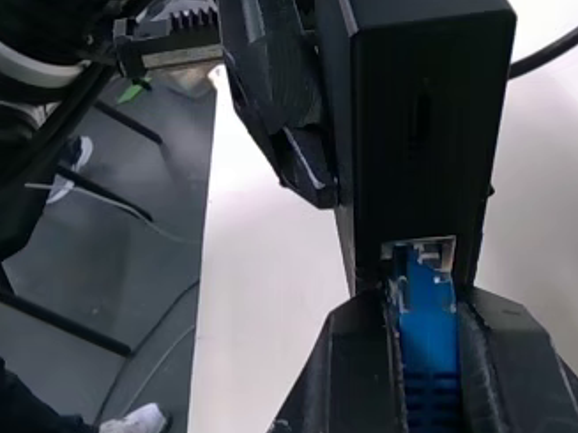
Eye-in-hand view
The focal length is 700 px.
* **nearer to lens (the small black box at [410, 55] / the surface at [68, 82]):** The small black box at [410, 55].
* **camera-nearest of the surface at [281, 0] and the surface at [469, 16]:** The surface at [469, 16].
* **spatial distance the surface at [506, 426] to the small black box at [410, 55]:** 4 centimetres.
